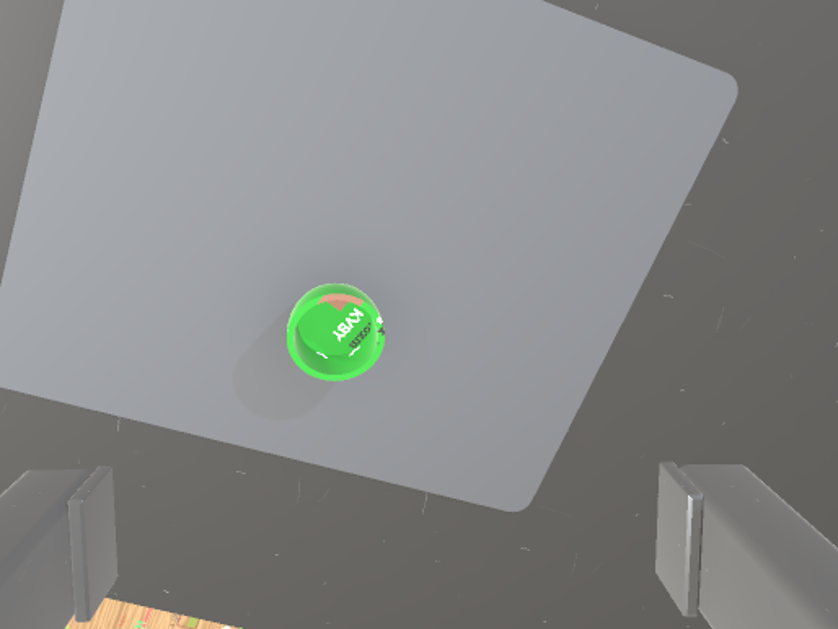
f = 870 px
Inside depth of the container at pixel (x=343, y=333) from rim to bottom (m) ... 0.019 m
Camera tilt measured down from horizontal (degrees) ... 63 deg
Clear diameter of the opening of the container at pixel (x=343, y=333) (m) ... 0.046 m
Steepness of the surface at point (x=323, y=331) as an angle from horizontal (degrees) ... 0 deg
